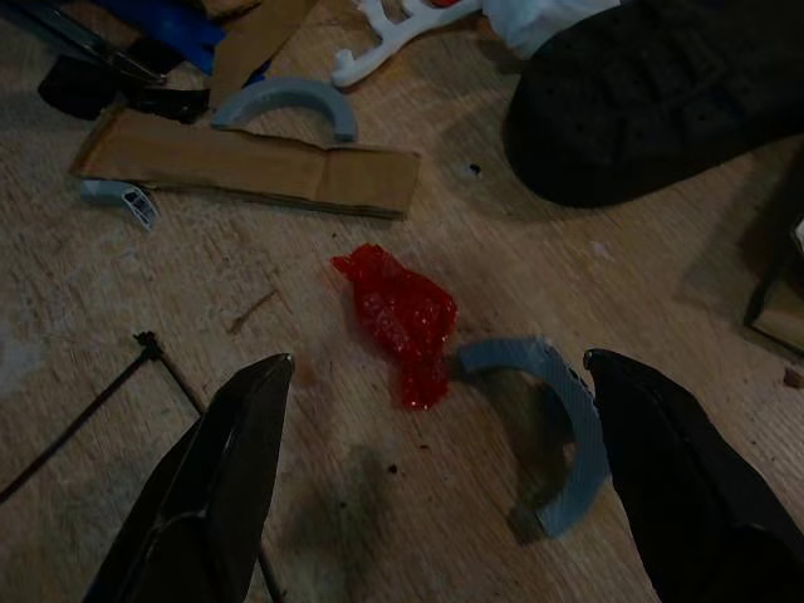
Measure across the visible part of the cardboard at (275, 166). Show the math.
Physical size ≈ 14.6 cm
Endpoints: (87, 141), (414, 185)
Size in pixels = √((414 − 87)² + (185 − 141)²) = 330 px
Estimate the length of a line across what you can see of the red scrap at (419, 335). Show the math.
Physical size ≈ 6.3 cm
Endpoints: (371, 245), (447, 386)
Size in pixels = √((447 − 371)² + (386 − 245)²) = 160 px
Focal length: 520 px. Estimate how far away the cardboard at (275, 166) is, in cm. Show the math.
Depth = focal length × physical size / size in pixels = 520 × 14.6 / 330 = 23.0 cm
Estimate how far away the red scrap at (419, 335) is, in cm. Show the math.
Depth = focal length × physical size / size in pixels = 520 × 6.3 / 160 = 20.5 cm
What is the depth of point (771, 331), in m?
0.18
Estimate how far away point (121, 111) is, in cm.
23.6
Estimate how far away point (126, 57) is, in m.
0.24
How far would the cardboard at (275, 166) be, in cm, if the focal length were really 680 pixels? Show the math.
Depth = focal length × physical size / size in pixels = 680 × 14.6 / 330 = 30.1 cm
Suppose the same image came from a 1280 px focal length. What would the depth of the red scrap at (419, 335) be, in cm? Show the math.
Depth = focal length × physical size / size in pixels = 1280 × 6.3 / 160 = 50.4 cm
